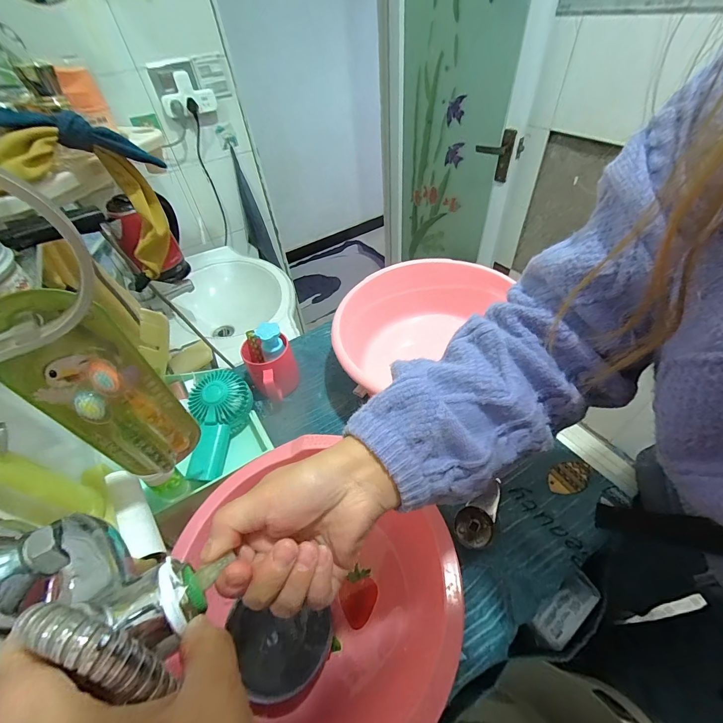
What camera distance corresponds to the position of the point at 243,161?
1127 mm

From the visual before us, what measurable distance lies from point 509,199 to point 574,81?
31.6 cm

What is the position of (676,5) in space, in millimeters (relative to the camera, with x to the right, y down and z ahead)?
(690, -779, 731)

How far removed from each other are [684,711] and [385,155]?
1739mm

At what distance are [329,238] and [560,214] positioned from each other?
168.9cm

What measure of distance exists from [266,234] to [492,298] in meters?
0.967

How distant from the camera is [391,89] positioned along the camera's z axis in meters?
1.191

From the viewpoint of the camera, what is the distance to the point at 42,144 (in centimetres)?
27.0

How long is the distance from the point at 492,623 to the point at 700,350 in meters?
0.365

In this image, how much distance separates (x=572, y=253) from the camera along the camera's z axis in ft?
0.764

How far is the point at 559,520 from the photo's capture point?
1.446ft

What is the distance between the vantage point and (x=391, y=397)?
0.231m

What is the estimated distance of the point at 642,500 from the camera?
0.445m

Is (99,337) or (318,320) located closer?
(99,337)

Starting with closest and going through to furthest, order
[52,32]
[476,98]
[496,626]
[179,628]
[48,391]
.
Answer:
[179,628] → [48,391] → [496,626] → [52,32] → [476,98]

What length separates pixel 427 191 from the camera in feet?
4.478

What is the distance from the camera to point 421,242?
1.537 meters

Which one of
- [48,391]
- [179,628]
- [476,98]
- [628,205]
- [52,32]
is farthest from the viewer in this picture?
[476,98]

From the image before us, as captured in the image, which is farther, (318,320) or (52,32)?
(318,320)

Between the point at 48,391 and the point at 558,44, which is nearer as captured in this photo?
the point at 48,391

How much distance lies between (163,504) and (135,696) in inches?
12.39

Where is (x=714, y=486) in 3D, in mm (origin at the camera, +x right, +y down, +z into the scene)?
(189, 67, 179)

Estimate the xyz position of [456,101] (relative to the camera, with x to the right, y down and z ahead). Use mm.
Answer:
(308, -841, 1081)
